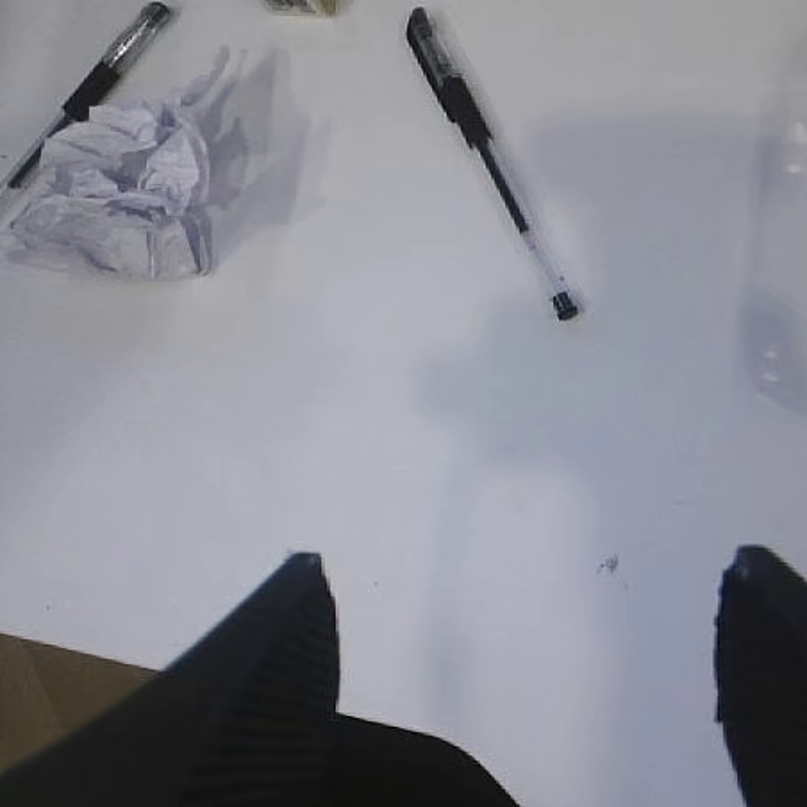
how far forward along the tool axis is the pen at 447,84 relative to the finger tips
28.4 cm
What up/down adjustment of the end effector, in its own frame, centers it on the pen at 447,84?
up: 3.9 cm
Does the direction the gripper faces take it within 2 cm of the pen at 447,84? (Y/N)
N
